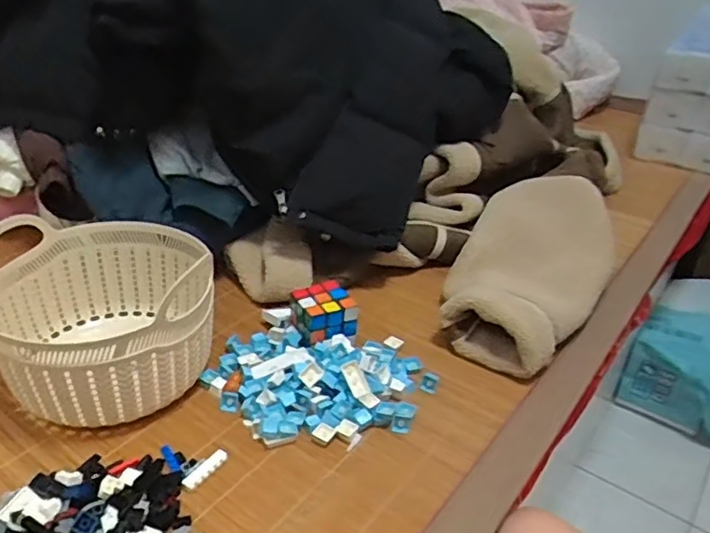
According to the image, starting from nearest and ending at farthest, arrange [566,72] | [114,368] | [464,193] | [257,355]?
[114,368] → [257,355] → [464,193] → [566,72]

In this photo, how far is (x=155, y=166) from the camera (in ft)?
2.58

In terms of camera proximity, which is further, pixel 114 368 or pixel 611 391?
pixel 611 391

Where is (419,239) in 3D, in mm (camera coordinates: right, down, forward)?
(90, -38, 876)

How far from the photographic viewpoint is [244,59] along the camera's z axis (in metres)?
0.71

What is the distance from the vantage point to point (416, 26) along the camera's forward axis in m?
0.90

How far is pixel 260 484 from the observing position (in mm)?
557

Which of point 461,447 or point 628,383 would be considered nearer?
point 461,447

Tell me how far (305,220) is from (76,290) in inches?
11.25

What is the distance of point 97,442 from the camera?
583 millimetres

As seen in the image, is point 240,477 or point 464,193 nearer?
point 240,477

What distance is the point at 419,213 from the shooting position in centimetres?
91.4

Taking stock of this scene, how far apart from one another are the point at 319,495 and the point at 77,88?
59.1cm

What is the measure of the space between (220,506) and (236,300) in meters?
0.32

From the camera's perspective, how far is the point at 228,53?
690 mm

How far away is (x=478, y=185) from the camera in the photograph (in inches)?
37.89

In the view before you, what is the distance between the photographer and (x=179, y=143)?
30.99 inches

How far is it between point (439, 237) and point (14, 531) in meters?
0.63

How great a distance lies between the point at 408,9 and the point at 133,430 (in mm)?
666

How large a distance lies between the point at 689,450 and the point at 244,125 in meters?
1.14

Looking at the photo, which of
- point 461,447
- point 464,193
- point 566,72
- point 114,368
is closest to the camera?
point 114,368

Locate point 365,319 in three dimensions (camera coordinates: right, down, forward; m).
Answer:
(0.013, 0.065, 0.759)

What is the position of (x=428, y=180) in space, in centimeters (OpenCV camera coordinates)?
(11.2, -13.1, 95.0)
